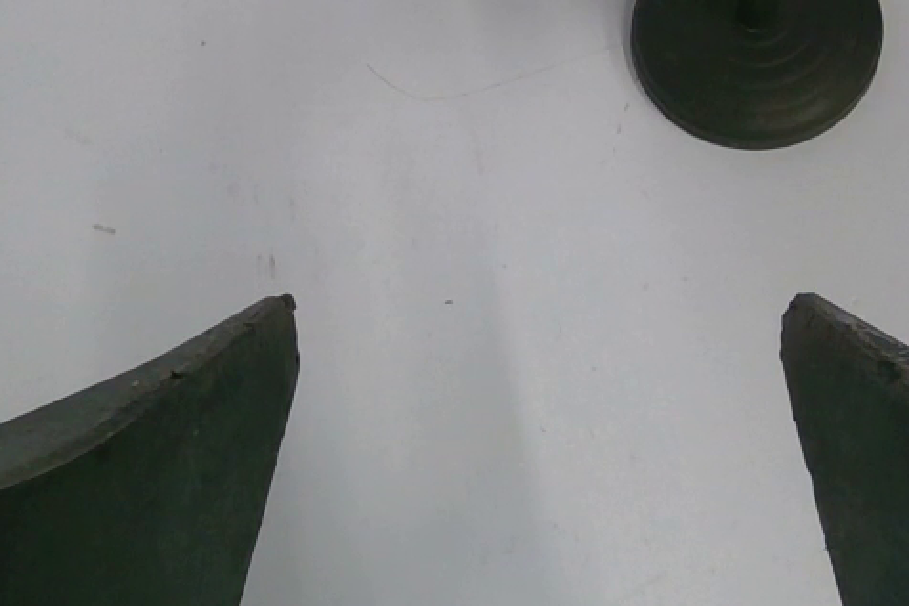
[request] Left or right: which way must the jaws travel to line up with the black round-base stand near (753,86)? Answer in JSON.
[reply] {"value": "right"}
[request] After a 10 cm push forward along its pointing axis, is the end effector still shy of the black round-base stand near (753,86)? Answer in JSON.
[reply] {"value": true}
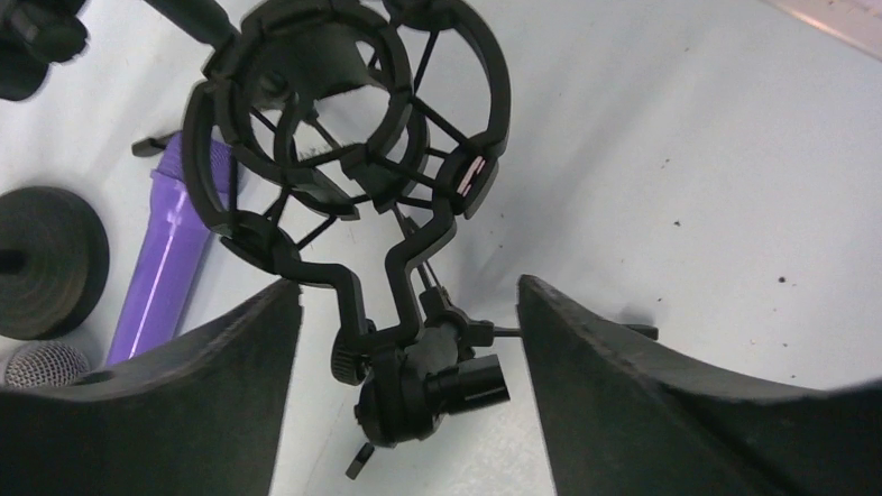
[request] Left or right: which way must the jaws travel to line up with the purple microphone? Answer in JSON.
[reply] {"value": "left"}
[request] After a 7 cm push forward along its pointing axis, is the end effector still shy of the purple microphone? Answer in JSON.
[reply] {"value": true}
